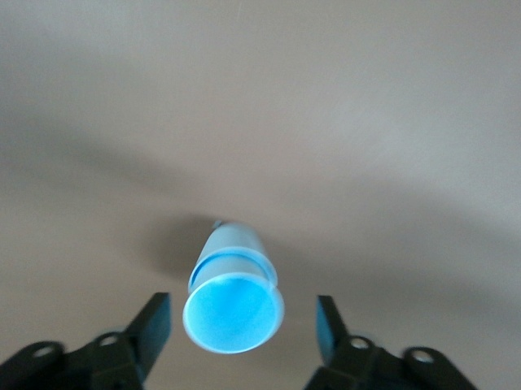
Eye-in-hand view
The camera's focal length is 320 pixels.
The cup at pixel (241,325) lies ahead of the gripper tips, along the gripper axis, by 3 inches.
